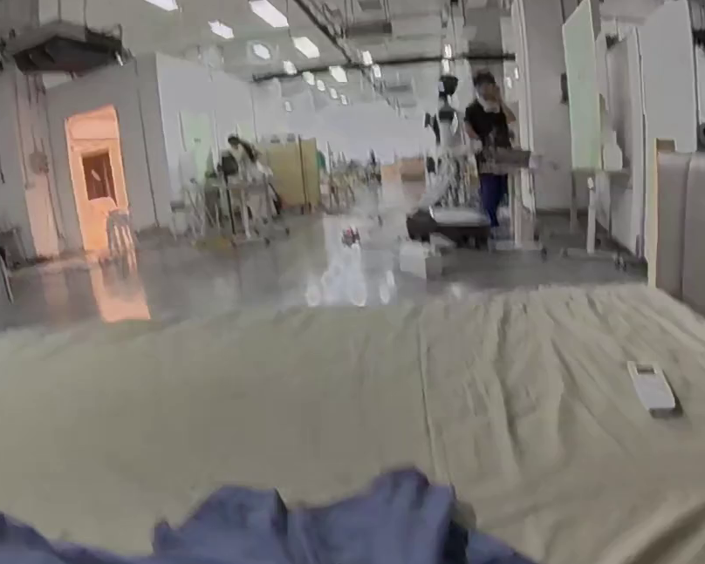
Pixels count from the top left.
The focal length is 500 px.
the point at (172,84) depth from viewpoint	7.0 m
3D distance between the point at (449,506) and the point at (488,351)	0.4 m
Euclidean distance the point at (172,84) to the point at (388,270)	5.3 m
